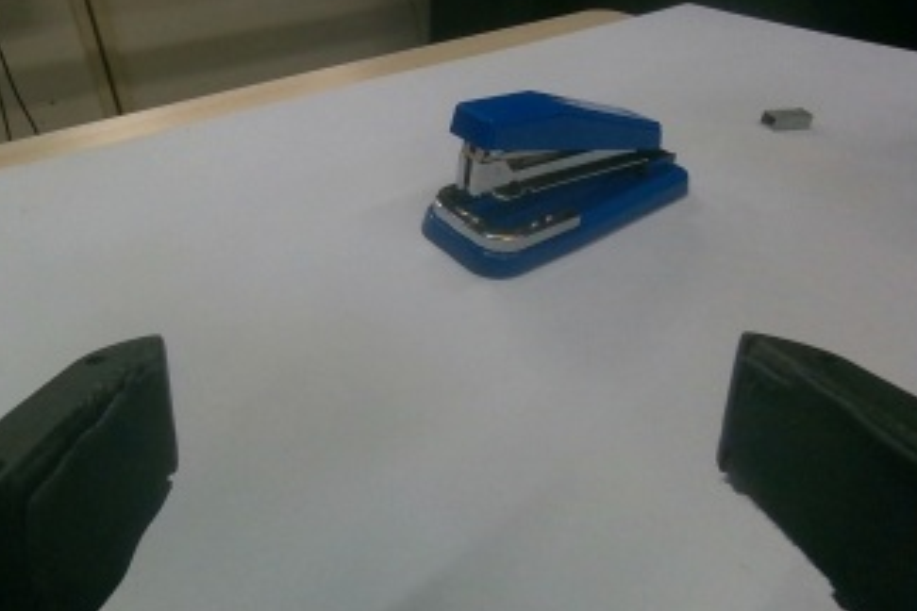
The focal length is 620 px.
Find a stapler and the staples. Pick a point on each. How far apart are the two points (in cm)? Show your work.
Stapler: pixel (553, 179), depth ~ 26.4 cm
Staples: pixel (788, 117), depth ~ 36.0 cm
Difference across the image ~ 17.7 cm
Depth difference = 36.0 - 26.4 = 9.6 cm
Distance = sqrt(difference across the image**2 + depth difference**2) = sqrt(17.7**2 + 9.6**2) = 20.1 cm
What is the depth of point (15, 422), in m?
0.067
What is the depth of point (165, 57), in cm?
139.8
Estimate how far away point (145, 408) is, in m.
0.081
